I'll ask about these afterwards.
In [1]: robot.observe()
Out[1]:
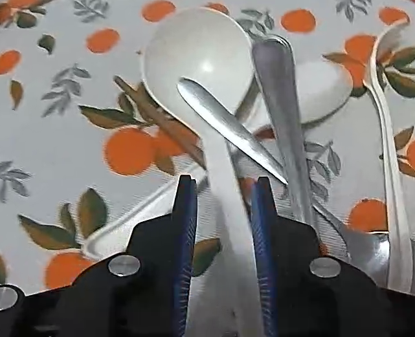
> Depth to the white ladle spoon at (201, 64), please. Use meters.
0.188 m
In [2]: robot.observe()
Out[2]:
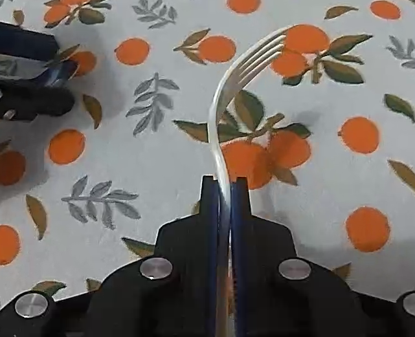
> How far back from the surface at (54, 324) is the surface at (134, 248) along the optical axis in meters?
0.099 m
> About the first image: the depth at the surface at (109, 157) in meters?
0.187 m
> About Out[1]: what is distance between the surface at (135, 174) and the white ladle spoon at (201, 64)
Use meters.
0.061 m
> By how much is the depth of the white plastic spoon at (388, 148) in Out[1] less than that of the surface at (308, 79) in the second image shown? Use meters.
0.035 m
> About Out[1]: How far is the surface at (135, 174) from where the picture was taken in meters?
0.181 m
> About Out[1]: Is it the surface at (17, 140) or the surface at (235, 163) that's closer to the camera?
the surface at (235, 163)
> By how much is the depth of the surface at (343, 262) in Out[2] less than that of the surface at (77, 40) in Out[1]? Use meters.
0.070 m
